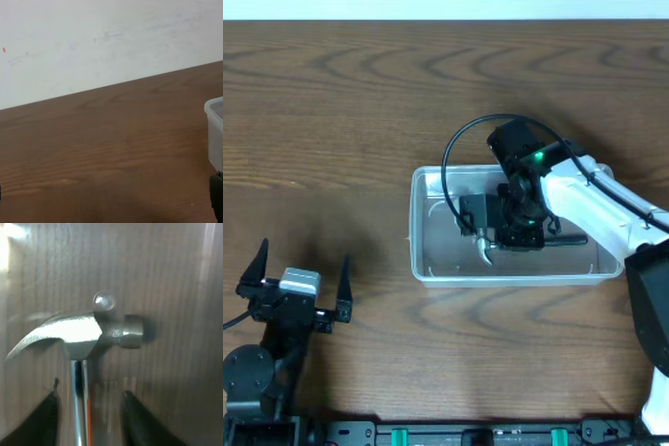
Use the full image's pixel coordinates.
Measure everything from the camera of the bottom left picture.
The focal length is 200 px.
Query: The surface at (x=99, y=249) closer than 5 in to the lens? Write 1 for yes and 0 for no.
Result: 1
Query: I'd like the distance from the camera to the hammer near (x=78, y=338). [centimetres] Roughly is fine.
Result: 10 cm.
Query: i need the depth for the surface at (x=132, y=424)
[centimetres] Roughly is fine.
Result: 8 cm.
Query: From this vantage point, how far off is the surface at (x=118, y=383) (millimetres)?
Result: 119 mm.
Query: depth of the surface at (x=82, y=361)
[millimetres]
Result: 108 mm.
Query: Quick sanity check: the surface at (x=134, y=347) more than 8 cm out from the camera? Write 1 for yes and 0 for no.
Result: 1
